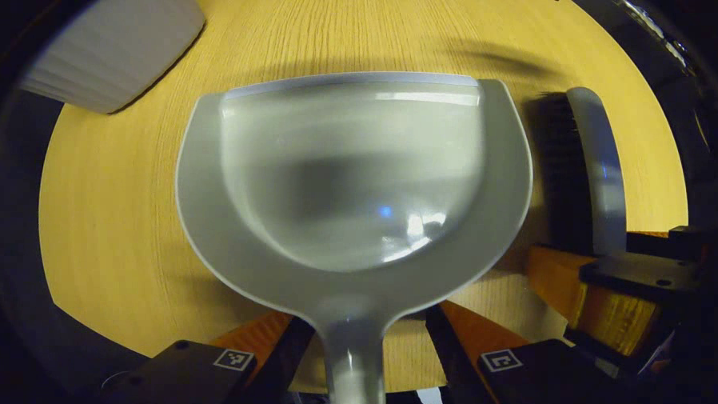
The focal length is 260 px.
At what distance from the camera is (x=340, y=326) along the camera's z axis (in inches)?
3.94

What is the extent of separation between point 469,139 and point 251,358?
16.8cm

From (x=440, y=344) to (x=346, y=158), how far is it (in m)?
0.12

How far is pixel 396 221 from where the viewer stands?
0.458 ft

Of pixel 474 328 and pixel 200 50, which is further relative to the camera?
pixel 200 50

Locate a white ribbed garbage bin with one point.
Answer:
(113, 50)

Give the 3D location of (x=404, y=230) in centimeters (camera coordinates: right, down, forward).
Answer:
(2.5, 1.8, 13.9)

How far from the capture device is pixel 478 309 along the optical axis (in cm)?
14.5

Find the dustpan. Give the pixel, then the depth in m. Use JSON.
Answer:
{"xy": [352, 178], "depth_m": 0.142}

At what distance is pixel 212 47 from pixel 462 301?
307 millimetres

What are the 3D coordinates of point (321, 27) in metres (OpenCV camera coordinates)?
(-0.032, -0.160, 0.159)

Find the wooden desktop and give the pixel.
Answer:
(113, 204)

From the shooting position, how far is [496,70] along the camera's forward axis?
156 millimetres

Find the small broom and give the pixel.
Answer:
(589, 163)

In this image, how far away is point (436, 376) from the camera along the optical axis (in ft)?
0.47

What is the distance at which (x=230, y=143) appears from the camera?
5.54 inches

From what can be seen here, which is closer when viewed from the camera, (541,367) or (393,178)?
(541,367)

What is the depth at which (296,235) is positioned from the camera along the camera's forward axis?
139mm

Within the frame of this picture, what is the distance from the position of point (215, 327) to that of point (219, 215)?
0.329 feet

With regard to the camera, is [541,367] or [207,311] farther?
[207,311]

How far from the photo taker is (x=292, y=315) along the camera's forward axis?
115mm
